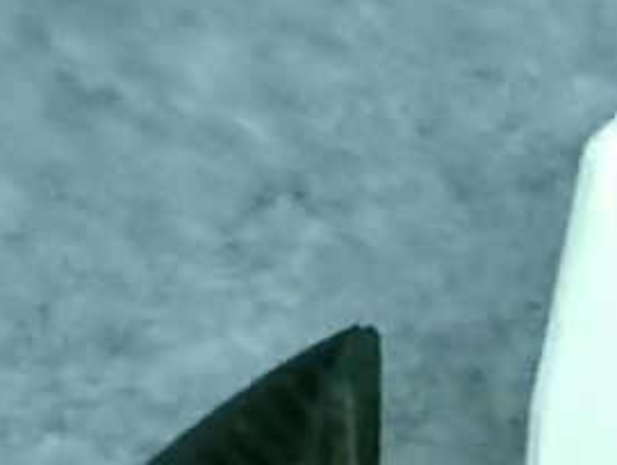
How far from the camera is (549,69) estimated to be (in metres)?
0.118

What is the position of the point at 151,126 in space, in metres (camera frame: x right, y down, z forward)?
(-0.019, -0.013, 0.132)

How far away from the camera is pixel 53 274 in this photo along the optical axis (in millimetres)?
143

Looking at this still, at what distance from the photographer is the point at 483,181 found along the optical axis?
125 mm

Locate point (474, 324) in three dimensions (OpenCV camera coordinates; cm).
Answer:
(2.2, 1.2, 13.3)

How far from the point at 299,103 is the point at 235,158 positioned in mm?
11

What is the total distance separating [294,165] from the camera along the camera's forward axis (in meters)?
0.130

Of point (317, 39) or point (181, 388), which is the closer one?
point (317, 39)

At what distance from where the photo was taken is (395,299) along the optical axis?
5.28 inches

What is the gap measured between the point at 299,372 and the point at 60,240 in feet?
0.142

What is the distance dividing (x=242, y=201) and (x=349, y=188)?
0.046ft

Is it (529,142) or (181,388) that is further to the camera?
(181,388)

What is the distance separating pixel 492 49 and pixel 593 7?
1.3cm

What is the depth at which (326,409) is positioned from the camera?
0.368ft

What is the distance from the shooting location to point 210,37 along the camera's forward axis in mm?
126

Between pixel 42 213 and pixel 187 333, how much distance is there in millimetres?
24

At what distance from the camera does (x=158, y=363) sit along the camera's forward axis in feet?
0.476

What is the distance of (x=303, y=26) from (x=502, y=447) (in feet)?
0.204

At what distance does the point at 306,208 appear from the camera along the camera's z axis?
0.433 feet

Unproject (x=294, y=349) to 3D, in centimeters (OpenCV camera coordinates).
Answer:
(-0.2, 1.6, 14.0)
